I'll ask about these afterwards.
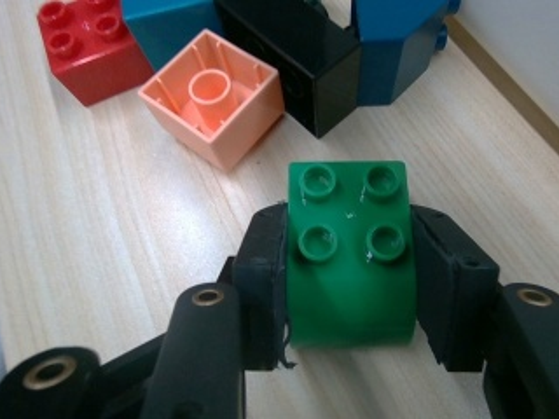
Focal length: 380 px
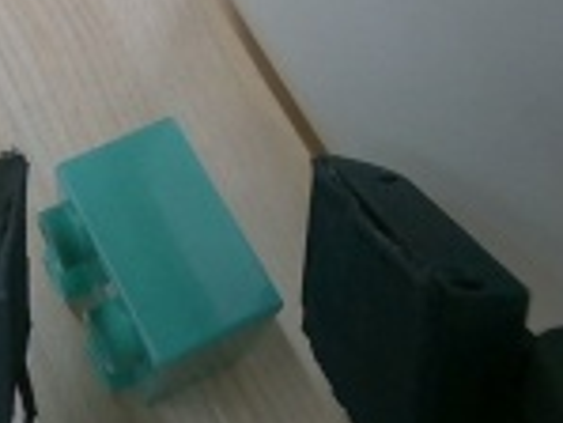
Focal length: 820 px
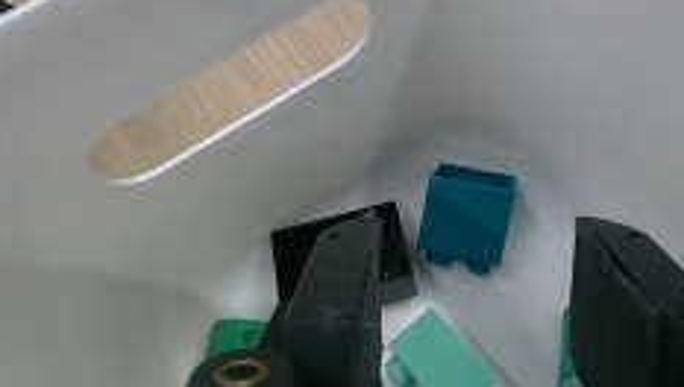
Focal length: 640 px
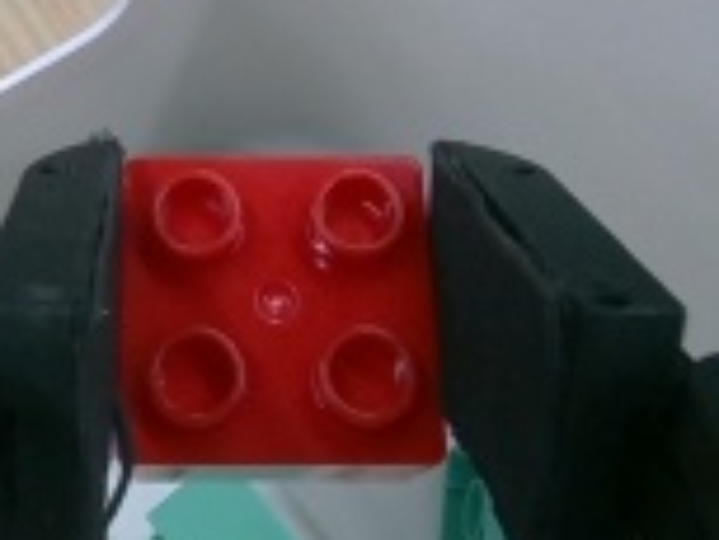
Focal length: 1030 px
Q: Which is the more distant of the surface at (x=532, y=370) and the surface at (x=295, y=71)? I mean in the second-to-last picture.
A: The surface at (x=295, y=71)
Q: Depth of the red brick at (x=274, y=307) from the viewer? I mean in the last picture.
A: 10.4 cm
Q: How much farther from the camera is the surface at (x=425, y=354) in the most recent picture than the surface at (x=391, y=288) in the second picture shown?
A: 2.1 cm
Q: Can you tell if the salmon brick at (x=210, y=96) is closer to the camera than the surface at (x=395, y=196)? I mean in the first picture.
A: No
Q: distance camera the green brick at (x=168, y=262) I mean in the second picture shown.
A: 10.9 cm
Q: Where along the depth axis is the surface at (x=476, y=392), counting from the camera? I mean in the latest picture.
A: 9.3 cm
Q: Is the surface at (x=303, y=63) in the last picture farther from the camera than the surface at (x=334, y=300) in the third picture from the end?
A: Yes
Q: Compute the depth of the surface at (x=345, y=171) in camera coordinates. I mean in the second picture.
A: 10.0 cm
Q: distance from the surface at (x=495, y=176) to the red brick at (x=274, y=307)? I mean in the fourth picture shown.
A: 2.5 cm
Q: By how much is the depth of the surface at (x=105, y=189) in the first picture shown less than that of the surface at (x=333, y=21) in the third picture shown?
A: 17.5 cm
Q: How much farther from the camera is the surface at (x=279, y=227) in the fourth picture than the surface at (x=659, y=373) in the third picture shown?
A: 3.9 cm
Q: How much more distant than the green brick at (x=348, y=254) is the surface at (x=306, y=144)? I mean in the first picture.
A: 4.4 cm
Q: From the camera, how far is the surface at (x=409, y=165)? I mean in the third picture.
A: 25.3 cm
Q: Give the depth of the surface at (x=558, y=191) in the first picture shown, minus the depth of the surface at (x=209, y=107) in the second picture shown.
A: -3.9 cm
